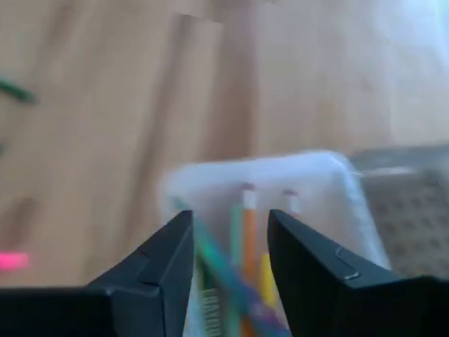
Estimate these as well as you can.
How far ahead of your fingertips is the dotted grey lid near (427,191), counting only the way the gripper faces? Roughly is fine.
14 cm
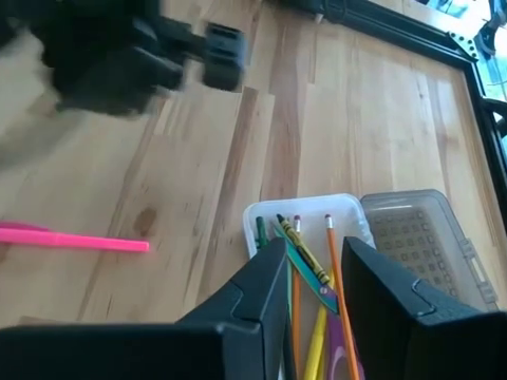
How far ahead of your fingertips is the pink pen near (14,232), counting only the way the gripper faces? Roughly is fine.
16 cm
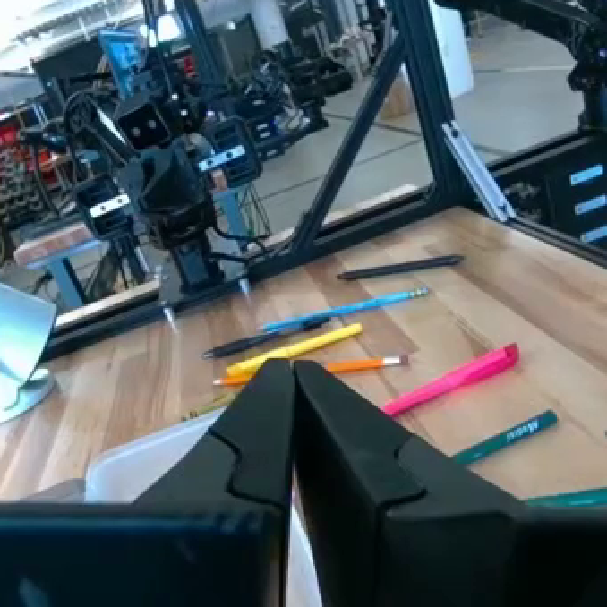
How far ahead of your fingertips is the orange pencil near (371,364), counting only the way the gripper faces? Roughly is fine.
35 cm
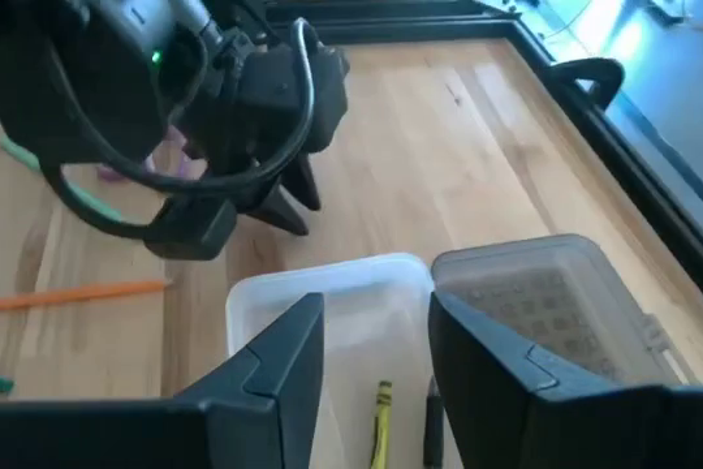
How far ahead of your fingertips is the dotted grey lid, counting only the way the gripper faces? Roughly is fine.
19 cm
